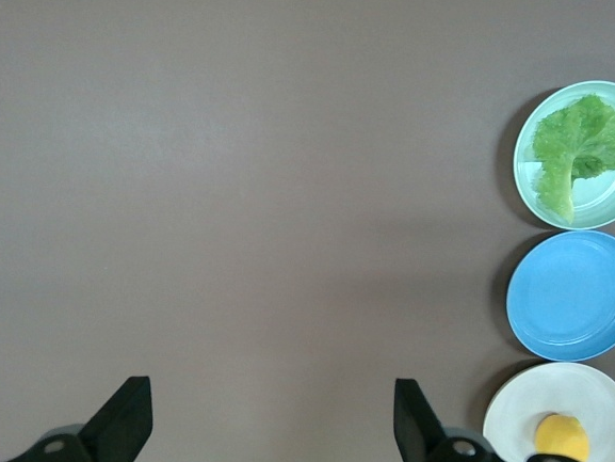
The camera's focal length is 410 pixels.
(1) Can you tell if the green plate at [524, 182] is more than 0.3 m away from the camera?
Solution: Yep.
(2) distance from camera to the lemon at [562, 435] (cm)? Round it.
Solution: About 60 cm.
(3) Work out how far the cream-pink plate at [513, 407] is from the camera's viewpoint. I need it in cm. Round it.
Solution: About 63 cm.
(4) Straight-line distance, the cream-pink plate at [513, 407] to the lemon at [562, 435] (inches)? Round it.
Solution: About 3 in.
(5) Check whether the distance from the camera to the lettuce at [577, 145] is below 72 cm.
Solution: Yep.
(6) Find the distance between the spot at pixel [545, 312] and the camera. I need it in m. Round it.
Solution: About 0.62 m.
